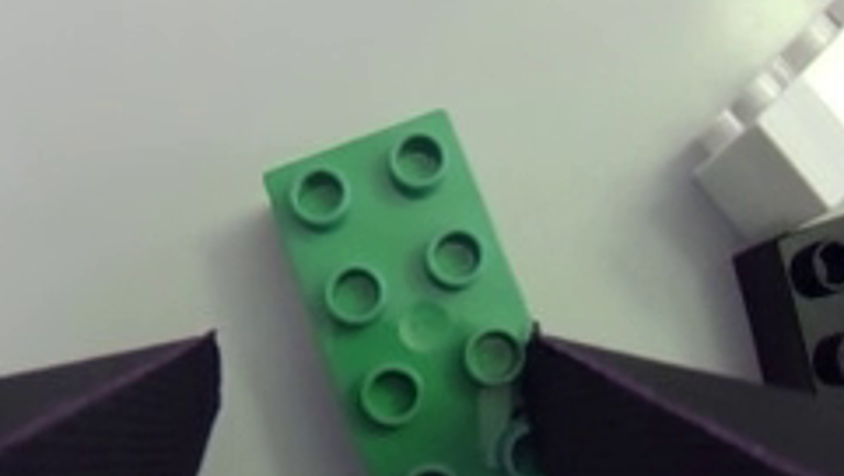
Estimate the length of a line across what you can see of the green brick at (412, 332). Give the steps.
Real size ≈ 3.4 cm
Endpoints: (326, 361), (518, 297)
Apparent size = √((518 − 326)² + (361 − 297)²) = 202 px
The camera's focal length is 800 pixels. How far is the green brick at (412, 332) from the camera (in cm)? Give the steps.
Depth = focal length × real size ÷ apparent size = 800 × 3.4 ÷ 202 = 13.5 cm
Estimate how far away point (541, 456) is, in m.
0.116
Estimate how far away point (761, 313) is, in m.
0.126
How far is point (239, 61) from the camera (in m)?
0.152
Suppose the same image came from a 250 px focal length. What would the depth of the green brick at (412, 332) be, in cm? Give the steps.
Depth = focal length × real size ÷ apparent size = 250 × 3.4 ÷ 202 = 4.2 cm
